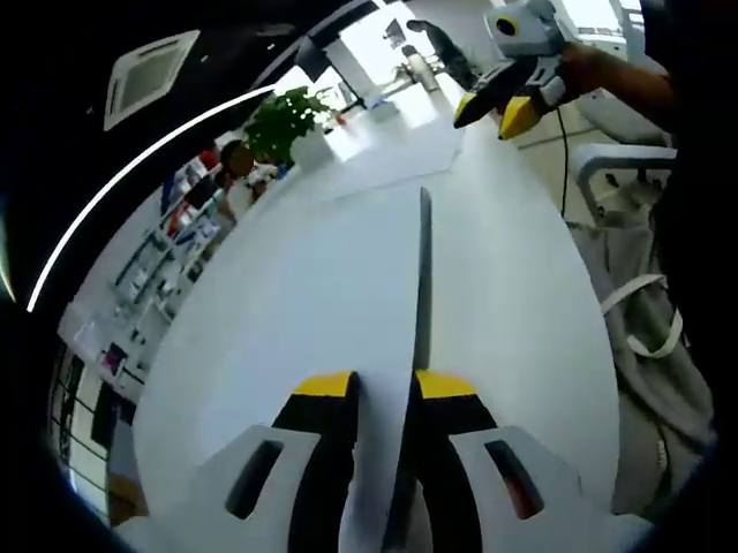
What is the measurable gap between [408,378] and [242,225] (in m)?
1.129

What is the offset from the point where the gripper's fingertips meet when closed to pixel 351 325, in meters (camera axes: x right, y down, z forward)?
(-0.017, -0.014, 0.033)

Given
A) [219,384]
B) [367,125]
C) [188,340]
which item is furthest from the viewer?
[367,125]

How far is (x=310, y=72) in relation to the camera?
66.01 inches

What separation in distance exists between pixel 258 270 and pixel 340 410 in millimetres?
372

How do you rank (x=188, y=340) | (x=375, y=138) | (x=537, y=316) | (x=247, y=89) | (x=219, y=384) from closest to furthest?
(x=537, y=316), (x=219, y=384), (x=188, y=340), (x=375, y=138), (x=247, y=89)

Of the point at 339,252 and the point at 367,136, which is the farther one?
the point at 367,136

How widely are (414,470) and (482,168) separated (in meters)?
0.263

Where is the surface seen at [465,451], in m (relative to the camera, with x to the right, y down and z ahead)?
(0.023, 0.049, 0.050)

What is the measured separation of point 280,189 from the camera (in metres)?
0.959

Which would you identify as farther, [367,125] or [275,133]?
[367,125]

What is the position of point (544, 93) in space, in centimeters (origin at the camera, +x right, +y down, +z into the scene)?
(14.4, -15.5, 13.5)

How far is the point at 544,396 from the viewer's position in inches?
3.20

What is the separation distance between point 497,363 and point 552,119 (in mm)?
2863

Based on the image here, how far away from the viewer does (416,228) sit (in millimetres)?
187

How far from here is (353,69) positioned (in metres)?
4.082

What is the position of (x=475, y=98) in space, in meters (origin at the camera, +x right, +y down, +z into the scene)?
(0.099, -0.180, 0.195)

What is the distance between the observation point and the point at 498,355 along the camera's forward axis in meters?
0.109

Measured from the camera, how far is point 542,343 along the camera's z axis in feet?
0.323

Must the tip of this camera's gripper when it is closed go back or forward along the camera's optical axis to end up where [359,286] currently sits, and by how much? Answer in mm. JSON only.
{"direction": "forward", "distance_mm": 57}

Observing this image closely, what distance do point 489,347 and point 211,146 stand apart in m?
6.322

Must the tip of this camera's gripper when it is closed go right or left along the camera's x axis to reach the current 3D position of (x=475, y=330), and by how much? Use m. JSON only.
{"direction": "right", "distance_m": 0.055}

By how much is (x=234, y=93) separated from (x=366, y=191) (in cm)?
584.2

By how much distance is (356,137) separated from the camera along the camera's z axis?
31.20 inches

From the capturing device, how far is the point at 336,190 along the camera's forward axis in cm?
44.0

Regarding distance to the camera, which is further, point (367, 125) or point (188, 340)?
point (367, 125)

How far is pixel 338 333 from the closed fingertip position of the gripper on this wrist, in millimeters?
44
